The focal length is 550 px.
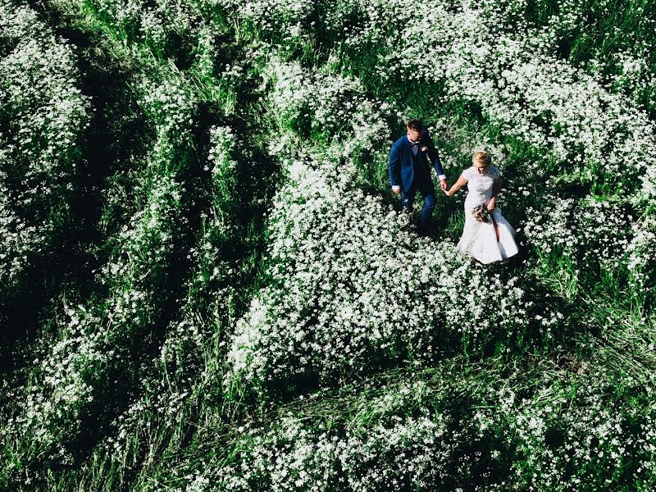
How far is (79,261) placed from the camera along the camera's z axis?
26.8 ft

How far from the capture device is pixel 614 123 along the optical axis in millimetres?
8686

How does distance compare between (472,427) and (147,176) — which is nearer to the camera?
(472,427)

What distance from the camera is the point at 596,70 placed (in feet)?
32.2

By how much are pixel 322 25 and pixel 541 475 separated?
30.4 ft

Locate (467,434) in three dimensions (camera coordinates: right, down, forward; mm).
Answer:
(1553, 2090, 6114)

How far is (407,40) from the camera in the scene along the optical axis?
10.8m

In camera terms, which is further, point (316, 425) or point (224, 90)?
point (224, 90)

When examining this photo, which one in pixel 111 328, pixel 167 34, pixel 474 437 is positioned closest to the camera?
pixel 474 437

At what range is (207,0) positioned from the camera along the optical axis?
12.2 m

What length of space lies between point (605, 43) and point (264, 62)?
648 cm

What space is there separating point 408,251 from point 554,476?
3.31 meters

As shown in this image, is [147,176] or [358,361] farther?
[147,176]

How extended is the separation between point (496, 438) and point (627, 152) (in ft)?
16.4

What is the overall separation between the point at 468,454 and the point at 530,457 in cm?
64

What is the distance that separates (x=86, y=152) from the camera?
31.0ft

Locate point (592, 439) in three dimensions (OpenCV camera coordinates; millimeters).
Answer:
(2838, 2072, 5884)

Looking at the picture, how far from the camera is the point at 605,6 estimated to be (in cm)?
1085

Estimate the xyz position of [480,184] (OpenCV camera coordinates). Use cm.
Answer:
(199, -80, 719)

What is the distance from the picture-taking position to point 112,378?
6873mm

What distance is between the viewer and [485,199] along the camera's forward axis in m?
7.36

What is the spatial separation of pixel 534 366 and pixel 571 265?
1.56 m

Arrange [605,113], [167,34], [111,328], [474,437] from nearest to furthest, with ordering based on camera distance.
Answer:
[474,437] < [111,328] < [605,113] < [167,34]
